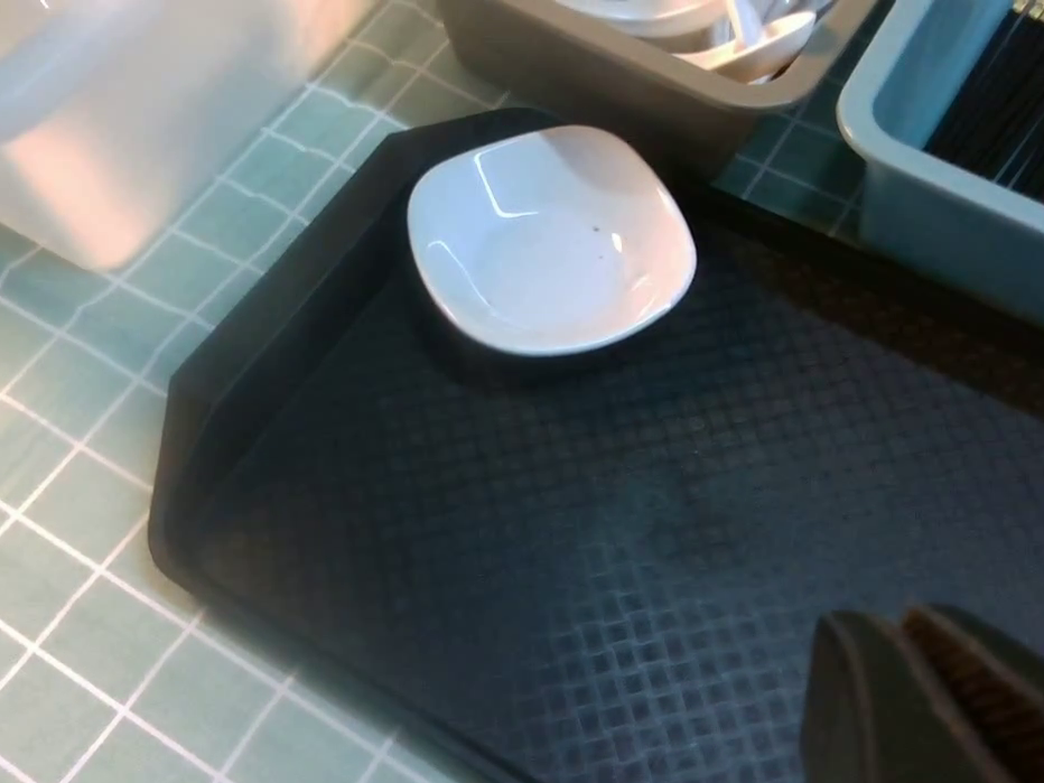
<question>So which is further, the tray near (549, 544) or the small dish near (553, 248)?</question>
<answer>small dish</answer>
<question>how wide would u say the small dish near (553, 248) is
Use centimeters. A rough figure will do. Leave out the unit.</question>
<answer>13</answer>
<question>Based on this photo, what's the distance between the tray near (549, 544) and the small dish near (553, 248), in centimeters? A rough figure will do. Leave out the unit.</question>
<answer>15</answer>
